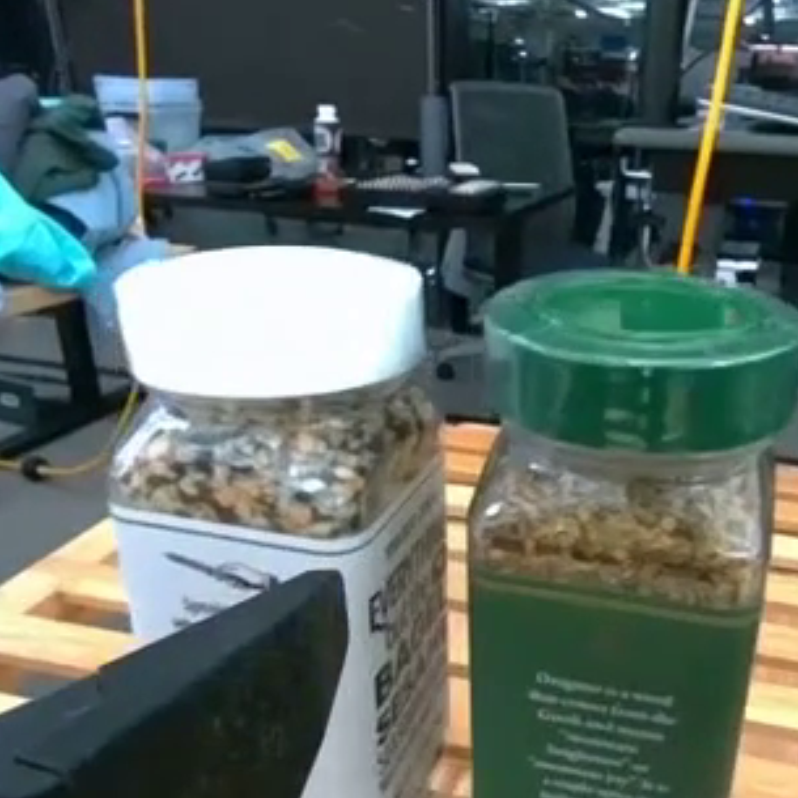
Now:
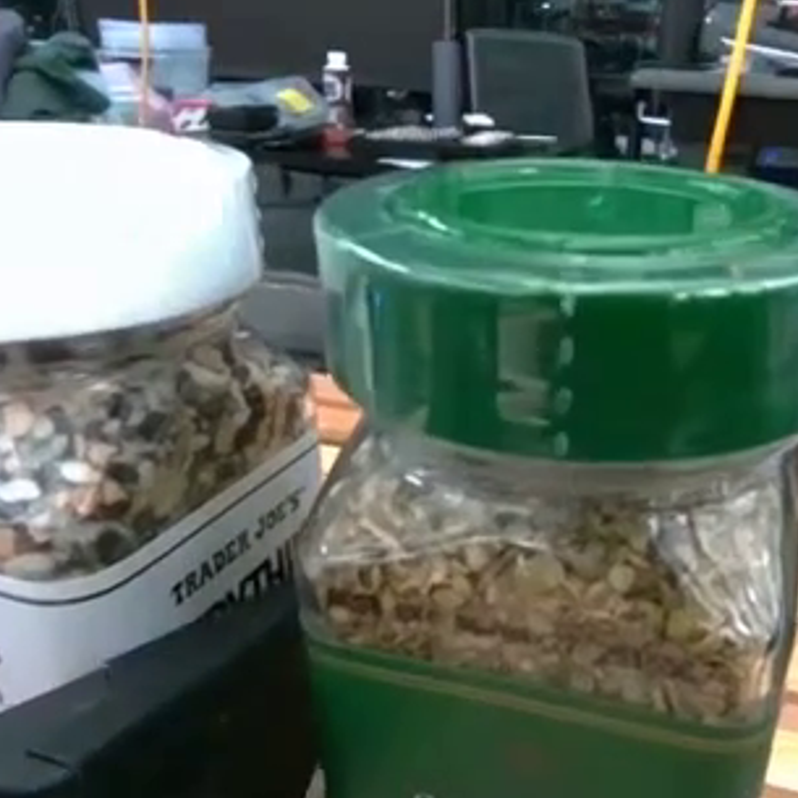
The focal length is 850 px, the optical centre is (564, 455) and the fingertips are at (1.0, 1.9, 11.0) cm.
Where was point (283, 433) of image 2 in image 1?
[433, 449]
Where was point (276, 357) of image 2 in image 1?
[427, 400]
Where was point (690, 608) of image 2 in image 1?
[709, 540]
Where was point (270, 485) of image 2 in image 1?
[427, 484]
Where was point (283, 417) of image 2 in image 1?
[431, 439]
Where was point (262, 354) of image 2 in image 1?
[422, 399]
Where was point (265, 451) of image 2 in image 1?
[424, 460]
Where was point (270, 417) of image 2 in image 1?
[426, 439]
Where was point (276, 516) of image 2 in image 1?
[427, 505]
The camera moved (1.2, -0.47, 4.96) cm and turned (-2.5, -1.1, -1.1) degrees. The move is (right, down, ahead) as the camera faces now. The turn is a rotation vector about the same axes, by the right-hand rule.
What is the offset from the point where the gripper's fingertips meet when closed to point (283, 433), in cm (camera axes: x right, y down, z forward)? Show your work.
Match in image 1: (433, 449)
Lens distortion: small
Corrected for the turn = (433, 449) rotated by (2.5, 1.1, 1.1) degrees = (450, 410)
Parallax in x = 450 - 283 = 167 px
Pixels from centre = 450 - 564 = -114 px
Depth = (focal length × move right - pixels from centre × move ahead) / parallax = (850 × 1.2 - (-114) × 4.96) / 167 = (1020 - (-565.44)) / 167 = 1585.44 / 167 = 9.5 cm
Right of the camera = (x - centre x) × depth / focal length = (283 - 564) × 9.5 / 850 = -3.1 cm
Down from the camera = (y - centre y) × depth / focal length = (433 - 455) × 9.5 / 850 = -0.2 cm
Offset = (right, down, depth) - fingertips = (-3.1, -0.2, 9.5) - (1.0, 1.9, 11.0) = (-4.1, -2.1, -1.5) cm
Between the fingers? no
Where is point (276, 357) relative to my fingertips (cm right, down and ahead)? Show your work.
Match in image 1: (427, 400)
Lens distortion: small
Corrected for the turn = (427, 400) rotated by (2.5, 1.1, 1.1) degrees = (445, 360)
Parallax in x = 445 - 276 = 169 px
Pixels from centre = 445 - 564 = -119 px
Depth = (focal length × move right - pixels from centre × move ahead) / parallax = (850 × 1.2 - (-119) × 4.96) / 169 = (1020 - (-590.24)) / 169 = 1610.24 / 169 = 9.5 cm
Right of the camera = (x - centre x) × depth / focal length = (276 - 564) × 9.5 / 850 = -3.2 cm
Down from the camera = (y - centre y) × depth / focal length = (357 - 455) × 9.5 / 850 = -1.1 cm
Offset = (right, down, depth) - fingertips = (-3.2, -1.1, 9.5) - (1.0, 1.9, 11.0) = (-4.2, -3.0, -1.5) cm
Between the fingers? no
